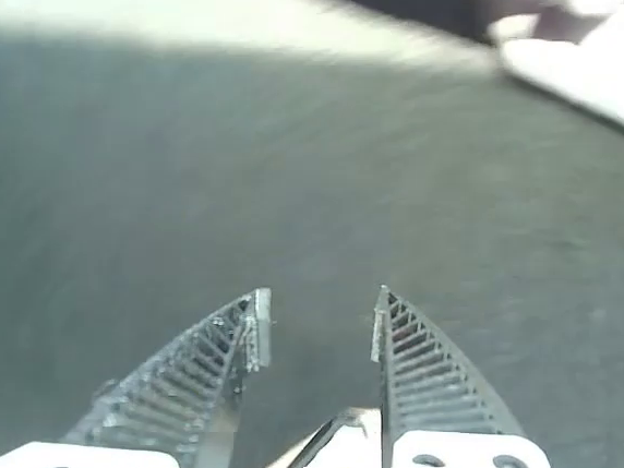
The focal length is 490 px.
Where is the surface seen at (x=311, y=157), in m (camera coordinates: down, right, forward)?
(-0.030, 0.000, 0.197)

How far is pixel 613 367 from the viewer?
8.45 inches

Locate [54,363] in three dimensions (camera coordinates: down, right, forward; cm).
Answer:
(6.0, -11.8, 22.8)

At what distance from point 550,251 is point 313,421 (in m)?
0.13

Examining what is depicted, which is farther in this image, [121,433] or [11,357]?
[11,357]

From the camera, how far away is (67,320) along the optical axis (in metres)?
0.22

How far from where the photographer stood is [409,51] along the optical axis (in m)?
0.19

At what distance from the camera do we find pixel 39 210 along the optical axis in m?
0.21

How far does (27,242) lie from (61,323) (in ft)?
0.13

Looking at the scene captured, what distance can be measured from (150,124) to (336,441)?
156 millimetres

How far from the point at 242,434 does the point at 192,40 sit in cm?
17.3

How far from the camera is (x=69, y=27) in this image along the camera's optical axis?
192mm

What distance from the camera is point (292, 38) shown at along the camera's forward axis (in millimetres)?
191

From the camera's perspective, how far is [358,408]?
225 mm

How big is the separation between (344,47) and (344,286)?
0.316 ft

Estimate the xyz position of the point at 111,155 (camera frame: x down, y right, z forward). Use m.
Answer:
(-0.032, -0.082, 0.202)

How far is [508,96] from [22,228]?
20.8 centimetres

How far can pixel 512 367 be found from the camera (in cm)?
21.8

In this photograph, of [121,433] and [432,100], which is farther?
[432,100]

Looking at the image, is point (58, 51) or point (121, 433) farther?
point (58, 51)

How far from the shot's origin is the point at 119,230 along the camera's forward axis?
0.689 ft
